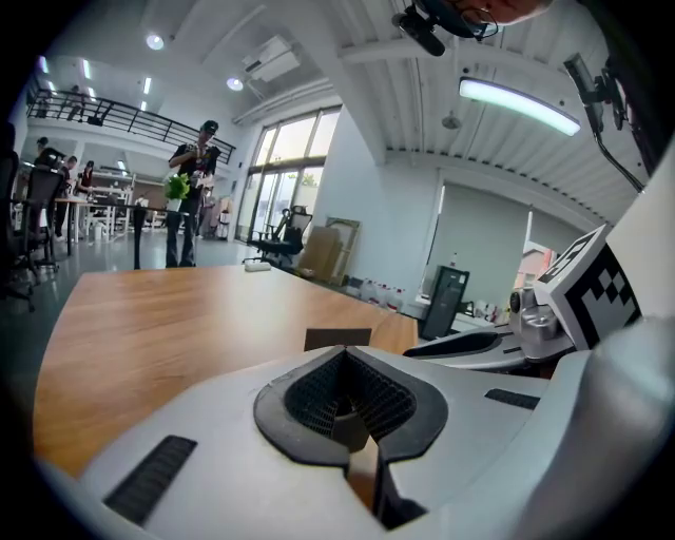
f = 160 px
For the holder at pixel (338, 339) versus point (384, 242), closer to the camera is the holder at pixel (338, 339).
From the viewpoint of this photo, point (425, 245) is 234 cm away.
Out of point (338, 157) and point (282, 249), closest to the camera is point (282, 249).
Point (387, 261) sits 258 cm from the camera.
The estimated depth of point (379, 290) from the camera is 254 cm.
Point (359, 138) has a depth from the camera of 265 cm.
